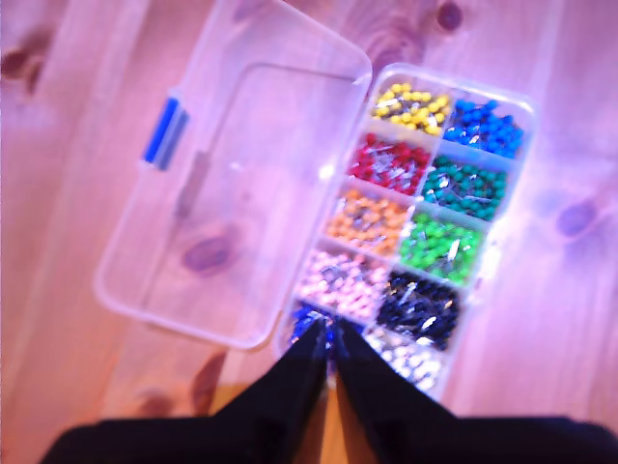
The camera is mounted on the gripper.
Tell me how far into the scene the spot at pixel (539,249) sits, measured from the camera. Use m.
roughly 0.173 m
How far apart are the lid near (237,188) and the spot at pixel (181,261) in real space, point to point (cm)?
roughly 4.1 cm
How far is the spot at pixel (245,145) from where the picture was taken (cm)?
roughly 19.9 cm
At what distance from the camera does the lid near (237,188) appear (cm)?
roughly 19.7 cm
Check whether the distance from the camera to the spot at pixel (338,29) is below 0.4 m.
yes
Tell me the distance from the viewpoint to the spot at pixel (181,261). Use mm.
roughly 195 mm
